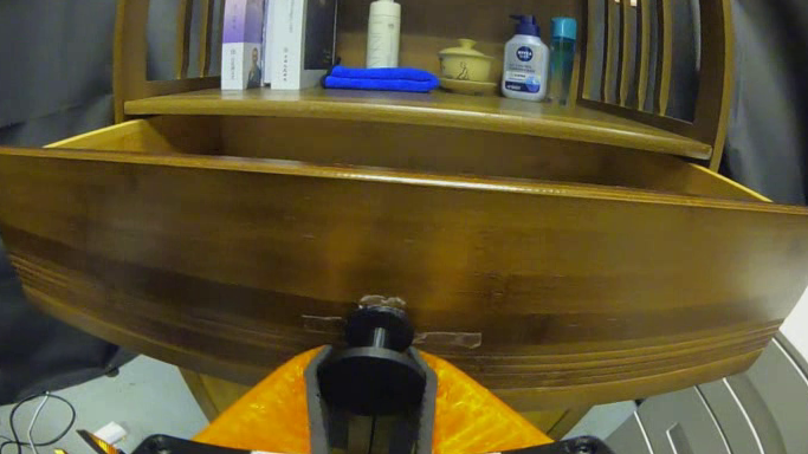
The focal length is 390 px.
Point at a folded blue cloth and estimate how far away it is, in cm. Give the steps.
Pixel: (380, 78)
Endpoints: (323, 77), (438, 81)
Span in pixels = √((438 − 323)² + (81 − 77)²) = 115 px
Real span ≈ 13.8 cm
Distance = focal length × real span ÷ span in pixels = 390 × 13.8 ÷ 115 = 46.8 cm
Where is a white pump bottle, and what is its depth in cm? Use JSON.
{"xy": [385, 23], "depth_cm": 47.0}
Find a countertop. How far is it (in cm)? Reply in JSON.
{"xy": [631, 129], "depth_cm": 27.2}
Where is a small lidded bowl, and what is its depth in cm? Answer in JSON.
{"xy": [466, 64], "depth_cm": 46.5}
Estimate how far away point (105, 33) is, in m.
0.644
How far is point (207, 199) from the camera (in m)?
0.139
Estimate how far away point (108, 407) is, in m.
0.671
